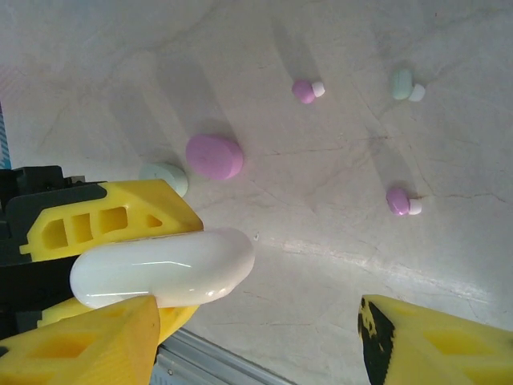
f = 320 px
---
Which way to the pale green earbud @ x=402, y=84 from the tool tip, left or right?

right

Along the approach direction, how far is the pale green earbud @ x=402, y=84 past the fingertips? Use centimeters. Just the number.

17.0

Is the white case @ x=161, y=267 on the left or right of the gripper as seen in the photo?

left

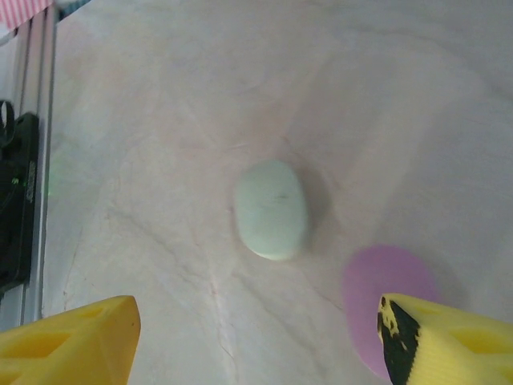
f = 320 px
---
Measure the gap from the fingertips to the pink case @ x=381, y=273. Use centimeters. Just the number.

7.7

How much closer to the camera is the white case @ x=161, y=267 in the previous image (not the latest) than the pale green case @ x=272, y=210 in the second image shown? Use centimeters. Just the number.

8.0

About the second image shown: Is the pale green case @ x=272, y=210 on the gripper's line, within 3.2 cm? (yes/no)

Yes.

